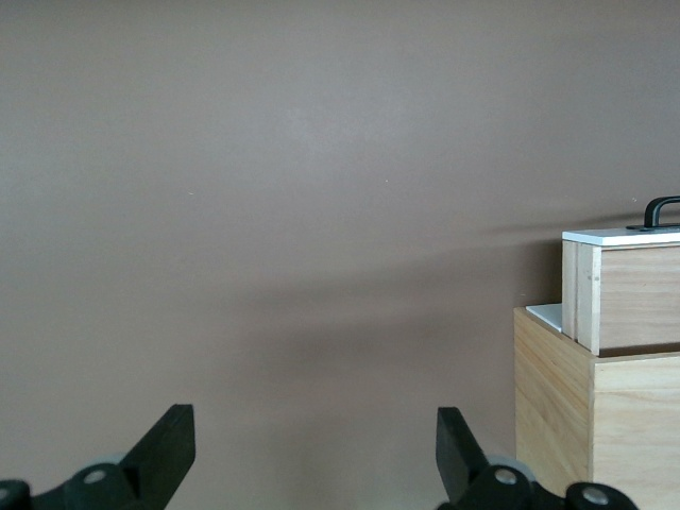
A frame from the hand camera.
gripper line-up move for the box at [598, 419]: 27.5 cm to the right / 12.6 cm down
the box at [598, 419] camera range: 42.4 cm
